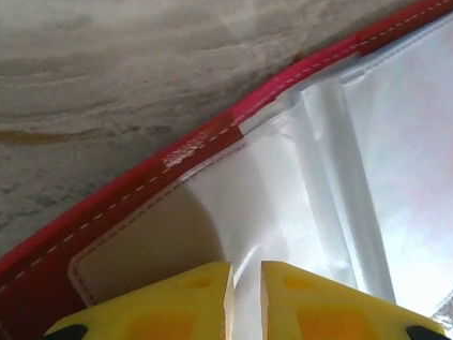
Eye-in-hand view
Could you estimate how far the small red stitched wallet is from the fingertips of the gripper (centimetres)? Round it.
about 4 cm
